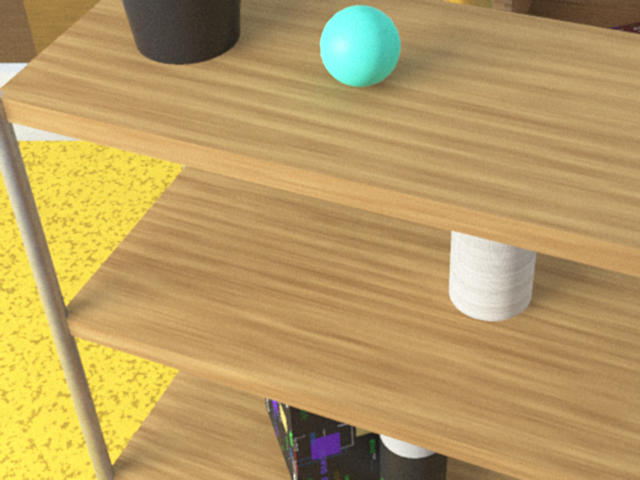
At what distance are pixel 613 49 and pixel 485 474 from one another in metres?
0.330

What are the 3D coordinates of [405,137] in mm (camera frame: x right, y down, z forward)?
(41, -49, 511)

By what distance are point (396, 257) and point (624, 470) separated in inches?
7.92

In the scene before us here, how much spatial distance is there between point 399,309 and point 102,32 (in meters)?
0.237

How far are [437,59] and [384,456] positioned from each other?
0.883ft

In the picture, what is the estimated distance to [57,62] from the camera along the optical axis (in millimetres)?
577

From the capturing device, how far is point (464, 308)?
2.115 feet

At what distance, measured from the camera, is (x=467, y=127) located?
51.4 centimetres

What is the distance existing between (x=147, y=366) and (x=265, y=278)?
1.451 feet

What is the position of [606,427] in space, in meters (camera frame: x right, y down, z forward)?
(0.154, 0.101, 0.578)

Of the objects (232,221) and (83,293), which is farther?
(232,221)

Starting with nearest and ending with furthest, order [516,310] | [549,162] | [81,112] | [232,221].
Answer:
[549,162]
[81,112]
[516,310]
[232,221]

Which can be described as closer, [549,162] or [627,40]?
[549,162]

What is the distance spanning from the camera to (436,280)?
0.670m

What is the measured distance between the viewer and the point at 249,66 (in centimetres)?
56.4

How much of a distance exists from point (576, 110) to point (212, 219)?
288 mm

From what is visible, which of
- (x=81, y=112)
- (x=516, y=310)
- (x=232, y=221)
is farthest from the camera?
(x=232, y=221)

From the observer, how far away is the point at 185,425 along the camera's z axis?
31.52 inches

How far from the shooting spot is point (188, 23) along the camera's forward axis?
0.550 meters

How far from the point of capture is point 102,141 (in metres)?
0.542

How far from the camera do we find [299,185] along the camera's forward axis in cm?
50.3

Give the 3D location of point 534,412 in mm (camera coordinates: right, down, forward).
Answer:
(117, 94, 589)
